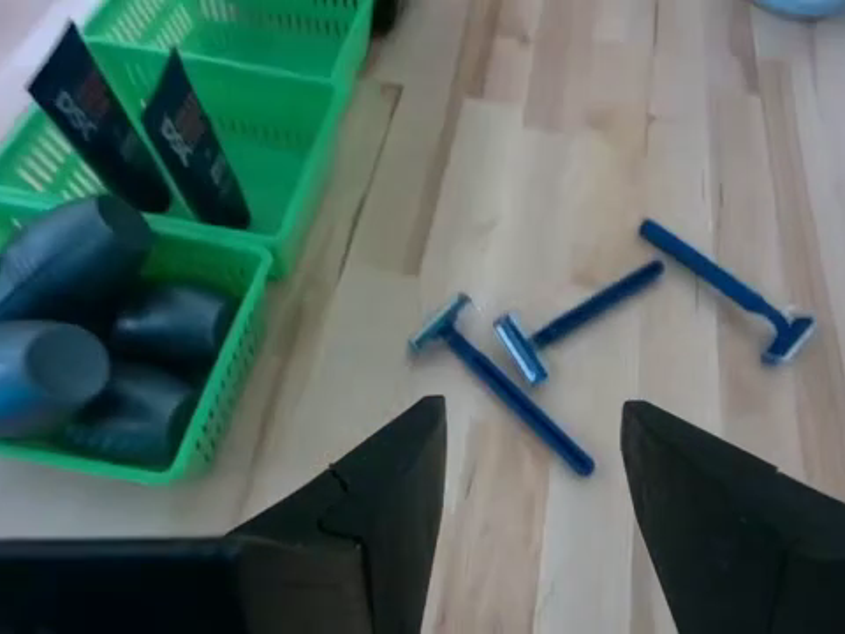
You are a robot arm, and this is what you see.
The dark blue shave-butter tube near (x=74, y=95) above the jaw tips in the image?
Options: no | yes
yes

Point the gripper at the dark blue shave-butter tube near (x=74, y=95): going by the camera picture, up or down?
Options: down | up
up

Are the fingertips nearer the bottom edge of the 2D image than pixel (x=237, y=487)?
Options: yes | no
no

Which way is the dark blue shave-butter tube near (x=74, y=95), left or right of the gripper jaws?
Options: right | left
left

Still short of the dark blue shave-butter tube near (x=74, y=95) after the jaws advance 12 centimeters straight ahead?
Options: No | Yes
Yes

